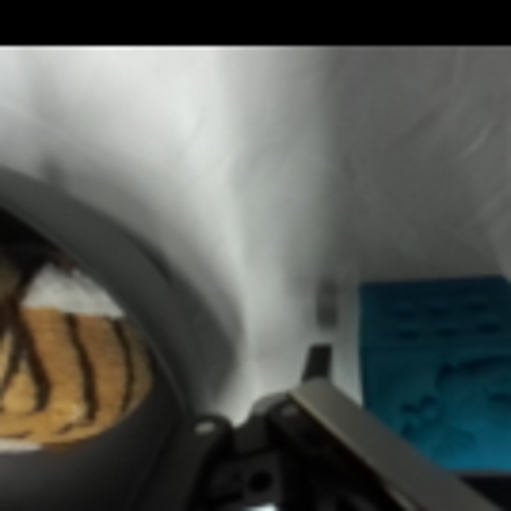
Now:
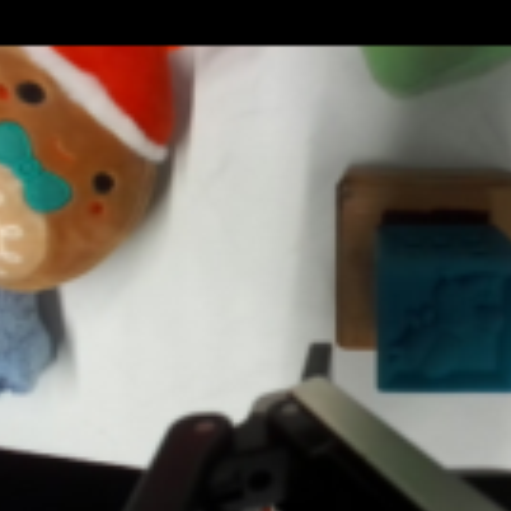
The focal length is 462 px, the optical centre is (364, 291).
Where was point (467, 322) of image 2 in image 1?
moved
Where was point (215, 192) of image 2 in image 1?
out of view
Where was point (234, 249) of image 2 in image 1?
out of view
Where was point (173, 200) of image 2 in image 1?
out of view
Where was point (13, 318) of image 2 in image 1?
out of view
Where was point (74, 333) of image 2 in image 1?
out of view
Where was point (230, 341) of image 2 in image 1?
out of view
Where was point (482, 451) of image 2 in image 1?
out of view
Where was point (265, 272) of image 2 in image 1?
out of view
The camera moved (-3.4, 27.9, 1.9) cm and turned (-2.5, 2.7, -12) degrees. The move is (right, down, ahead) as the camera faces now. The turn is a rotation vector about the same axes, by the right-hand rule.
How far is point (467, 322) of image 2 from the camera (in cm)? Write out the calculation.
In image 1: it moved, so can't triangulate
Depth by eye ≈ 17.3 cm
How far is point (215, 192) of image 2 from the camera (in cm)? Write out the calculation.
In image 1: out of view, so can't triangulate
Depth by eye ≈ 24.5 cm
